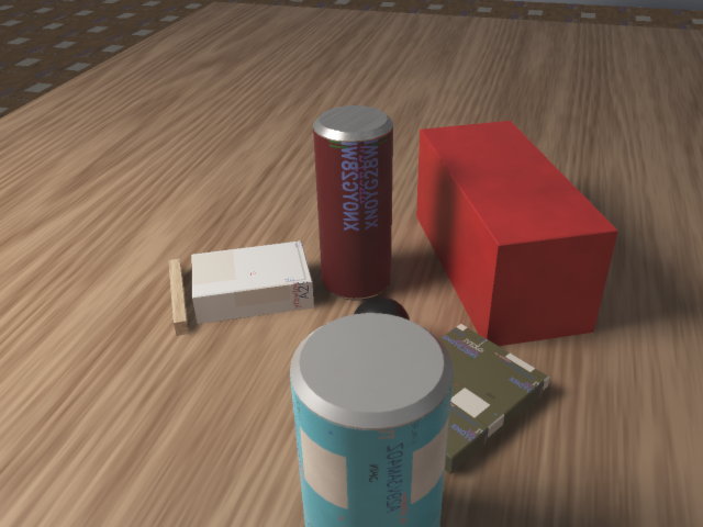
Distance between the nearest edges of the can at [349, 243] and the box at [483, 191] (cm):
4.4
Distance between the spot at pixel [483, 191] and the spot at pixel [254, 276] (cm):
17.3
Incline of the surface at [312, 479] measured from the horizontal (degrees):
90
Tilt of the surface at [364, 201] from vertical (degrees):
0
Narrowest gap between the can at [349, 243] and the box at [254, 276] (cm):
1.0
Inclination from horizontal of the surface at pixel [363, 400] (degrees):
0
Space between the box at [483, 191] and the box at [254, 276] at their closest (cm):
10.7
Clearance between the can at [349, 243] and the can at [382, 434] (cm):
15.8
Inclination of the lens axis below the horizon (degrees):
35
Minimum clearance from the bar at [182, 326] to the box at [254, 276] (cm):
0.7
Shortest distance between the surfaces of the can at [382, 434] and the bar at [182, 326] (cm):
17.0
